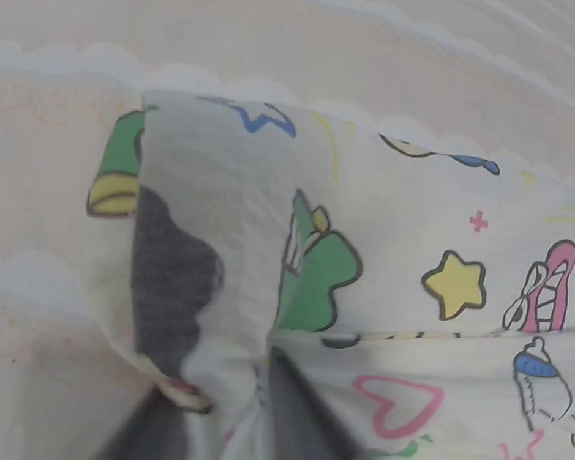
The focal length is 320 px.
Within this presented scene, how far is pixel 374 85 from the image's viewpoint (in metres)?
0.120

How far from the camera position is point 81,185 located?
3.13 inches

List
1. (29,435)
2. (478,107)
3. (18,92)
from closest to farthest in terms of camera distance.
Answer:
(29,435)
(18,92)
(478,107)

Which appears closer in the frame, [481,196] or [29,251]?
[29,251]

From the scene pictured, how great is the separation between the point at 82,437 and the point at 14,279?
0.151ft

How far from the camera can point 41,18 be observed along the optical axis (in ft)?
0.293

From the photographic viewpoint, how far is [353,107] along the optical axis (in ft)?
0.373

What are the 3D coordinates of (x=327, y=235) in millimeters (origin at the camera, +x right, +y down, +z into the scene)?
(11, 1, 85)

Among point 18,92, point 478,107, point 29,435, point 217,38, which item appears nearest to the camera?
point 29,435

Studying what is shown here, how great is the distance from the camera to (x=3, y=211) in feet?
0.231

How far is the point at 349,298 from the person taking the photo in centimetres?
8.9

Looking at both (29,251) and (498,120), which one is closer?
(29,251)

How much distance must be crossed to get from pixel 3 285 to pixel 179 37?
4.15 inches

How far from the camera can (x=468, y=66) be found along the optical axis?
0.477ft

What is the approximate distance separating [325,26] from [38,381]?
166mm

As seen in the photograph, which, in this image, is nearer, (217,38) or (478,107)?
(217,38)

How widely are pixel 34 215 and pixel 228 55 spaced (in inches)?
3.43

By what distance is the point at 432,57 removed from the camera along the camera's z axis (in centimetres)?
13.9

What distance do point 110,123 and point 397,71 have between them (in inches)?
4.68

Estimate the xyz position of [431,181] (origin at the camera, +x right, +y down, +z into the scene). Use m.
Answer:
(0.050, -0.016, 0.106)

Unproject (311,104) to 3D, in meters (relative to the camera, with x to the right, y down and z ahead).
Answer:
(0.010, -0.045, 0.109)

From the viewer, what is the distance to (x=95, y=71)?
0.090 meters
